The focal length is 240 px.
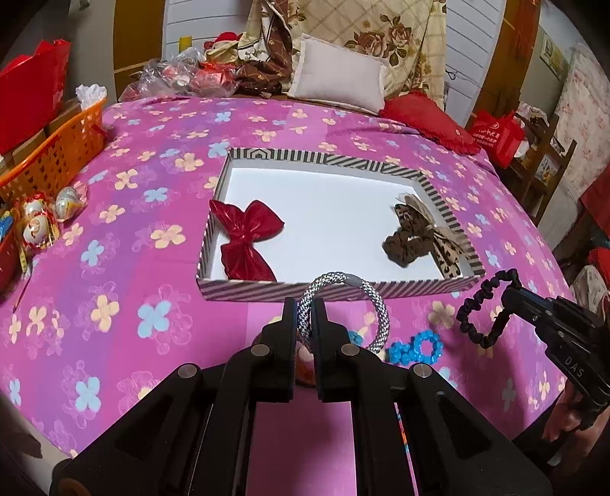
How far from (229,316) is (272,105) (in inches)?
23.81

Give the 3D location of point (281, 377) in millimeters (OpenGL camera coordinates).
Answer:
(-7, -43, -70)

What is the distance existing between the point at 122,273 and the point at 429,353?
330mm

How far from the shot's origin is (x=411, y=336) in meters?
0.208

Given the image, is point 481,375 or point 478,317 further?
point 478,317

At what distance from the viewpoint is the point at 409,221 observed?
295 mm

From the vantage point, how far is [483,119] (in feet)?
3.062

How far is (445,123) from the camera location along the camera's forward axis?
0.668 meters

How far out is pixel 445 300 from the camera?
243 millimetres

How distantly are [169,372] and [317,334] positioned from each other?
0.147 m

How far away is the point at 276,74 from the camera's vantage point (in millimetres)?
713

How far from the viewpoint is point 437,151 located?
60.0 centimetres

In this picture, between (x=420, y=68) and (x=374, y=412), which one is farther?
(x=420, y=68)

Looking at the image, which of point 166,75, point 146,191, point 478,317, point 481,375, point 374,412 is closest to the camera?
point 374,412

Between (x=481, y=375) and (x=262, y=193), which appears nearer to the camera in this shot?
(x=481, y=375)

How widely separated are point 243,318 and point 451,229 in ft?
1.005

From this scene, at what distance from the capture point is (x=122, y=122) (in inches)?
16.44

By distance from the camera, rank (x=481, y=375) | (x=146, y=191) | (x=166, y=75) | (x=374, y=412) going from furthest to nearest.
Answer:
(x=166, y=75)
(x=146, y=191)
(x=481, y=375)
(x=374, y=412)

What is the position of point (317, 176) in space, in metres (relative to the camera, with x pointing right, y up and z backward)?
(0.025, 0.115, -0.353)

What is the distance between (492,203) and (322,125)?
0.487 meters

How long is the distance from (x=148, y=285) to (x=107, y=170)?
28.9cm

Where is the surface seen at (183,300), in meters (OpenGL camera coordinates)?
(-0.111, -0.047, -0.197)

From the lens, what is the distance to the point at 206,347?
17.4 cm
